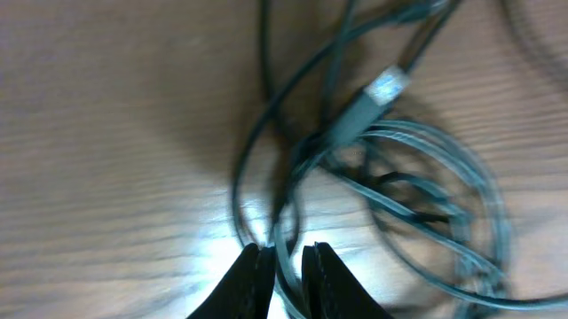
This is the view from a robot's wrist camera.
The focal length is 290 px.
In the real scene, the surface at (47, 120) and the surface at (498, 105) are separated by 24 cm, point to point.
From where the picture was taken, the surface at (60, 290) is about 16 cm away.
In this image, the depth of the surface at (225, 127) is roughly 15 cm.
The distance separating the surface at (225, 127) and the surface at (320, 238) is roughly 8 cm.
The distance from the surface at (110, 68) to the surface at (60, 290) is 12 cm.
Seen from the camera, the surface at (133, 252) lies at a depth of 16 cm.
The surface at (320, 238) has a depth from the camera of 16 cm.
